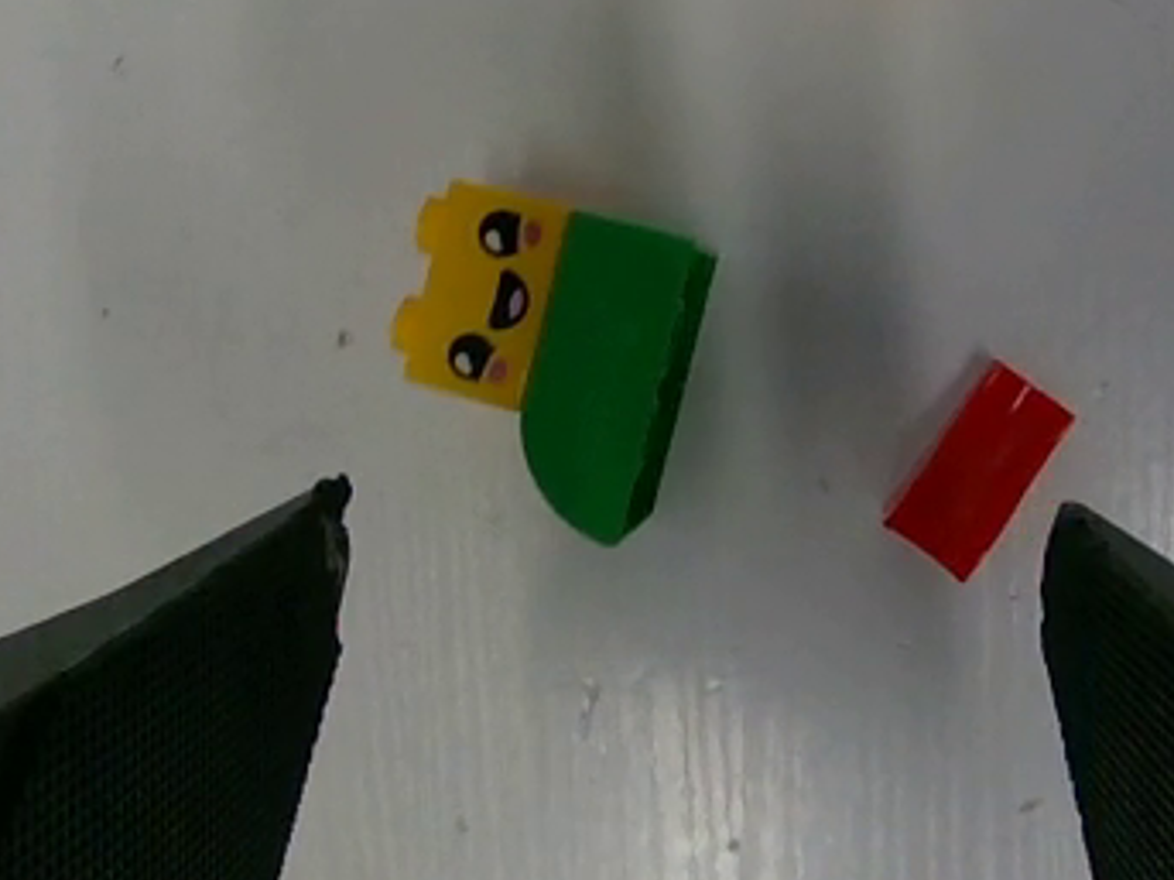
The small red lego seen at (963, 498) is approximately 1.6 cm in width.
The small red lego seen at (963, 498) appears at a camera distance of 21.4 cm.
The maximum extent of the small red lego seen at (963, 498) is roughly 3.2 cm.
